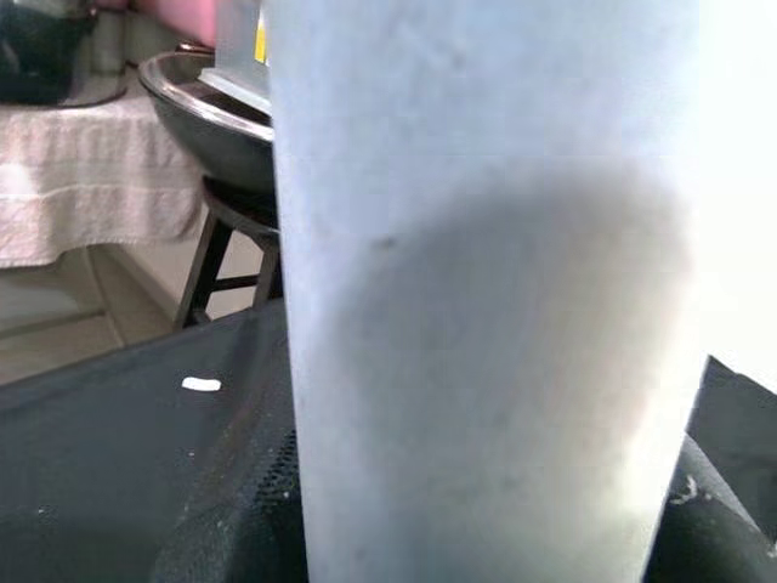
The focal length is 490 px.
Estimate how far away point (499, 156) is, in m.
0.043
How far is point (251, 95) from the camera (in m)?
0.551
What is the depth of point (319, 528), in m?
0.061
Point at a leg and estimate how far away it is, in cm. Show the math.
Location: (487, 281)
Edges: (285, 295), (698, 286)
Size in pixels = sqrt((698 - 285)^2 + (295 - 286)^2) = 413 px
Actual size ≈ 4.3 cm
Distance from the camera = focal length * actual size / size in pixels = 490 * 4.3 / 413 = 5.1 cm
